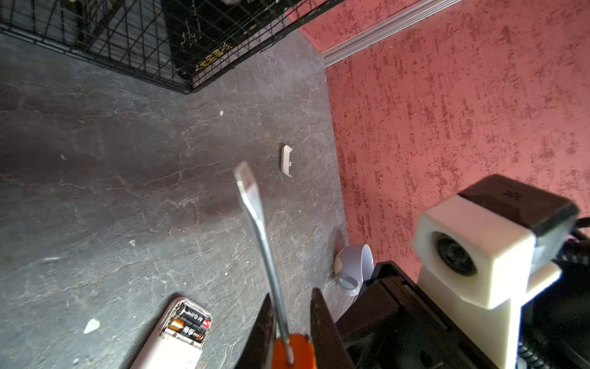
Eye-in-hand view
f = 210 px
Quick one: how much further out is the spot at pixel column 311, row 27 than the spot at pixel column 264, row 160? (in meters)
0.229 m
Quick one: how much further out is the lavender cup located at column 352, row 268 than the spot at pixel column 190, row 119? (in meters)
0.239 m
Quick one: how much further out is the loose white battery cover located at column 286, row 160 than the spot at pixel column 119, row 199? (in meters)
0.228 m
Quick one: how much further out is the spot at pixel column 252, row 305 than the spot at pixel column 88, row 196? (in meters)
0.126 m
